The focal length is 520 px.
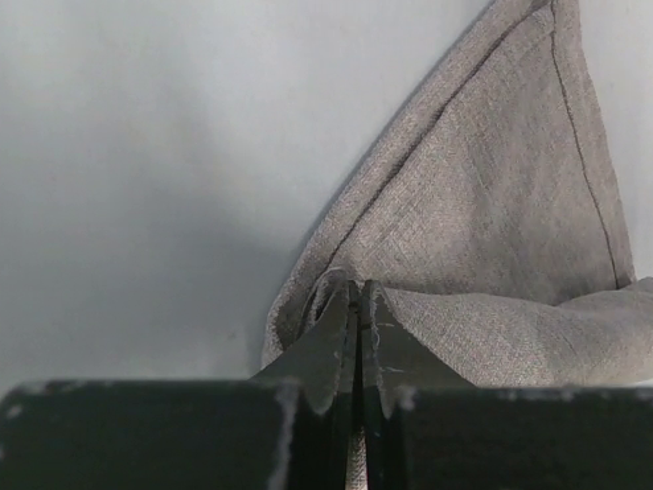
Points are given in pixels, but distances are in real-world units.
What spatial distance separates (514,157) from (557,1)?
0.059m

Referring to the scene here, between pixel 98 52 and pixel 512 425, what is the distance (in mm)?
101

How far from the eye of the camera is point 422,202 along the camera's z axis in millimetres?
162

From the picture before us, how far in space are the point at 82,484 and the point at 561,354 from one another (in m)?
0.186

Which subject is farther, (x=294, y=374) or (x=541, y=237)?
(x=541, y=237)

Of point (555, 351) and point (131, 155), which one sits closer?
point (131, 155)

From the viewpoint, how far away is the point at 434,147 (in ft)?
0.523

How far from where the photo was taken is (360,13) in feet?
0.438

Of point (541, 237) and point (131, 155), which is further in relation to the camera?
point (541, 237)

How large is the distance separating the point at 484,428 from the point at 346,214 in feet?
0.382

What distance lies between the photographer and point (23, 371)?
0.105 meters

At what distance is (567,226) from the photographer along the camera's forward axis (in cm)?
22.5

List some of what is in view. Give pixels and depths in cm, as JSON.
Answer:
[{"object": "napkin", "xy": [506, 201], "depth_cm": 19.1}]

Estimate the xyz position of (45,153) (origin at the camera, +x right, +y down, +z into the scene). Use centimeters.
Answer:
(-5.3, -1.7, 9.8)

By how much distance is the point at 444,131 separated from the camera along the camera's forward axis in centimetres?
16.1

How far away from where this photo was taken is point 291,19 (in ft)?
0.400

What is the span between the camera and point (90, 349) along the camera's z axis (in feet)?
0.367

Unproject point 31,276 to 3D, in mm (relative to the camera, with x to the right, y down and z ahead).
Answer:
(-57, 6, 102)
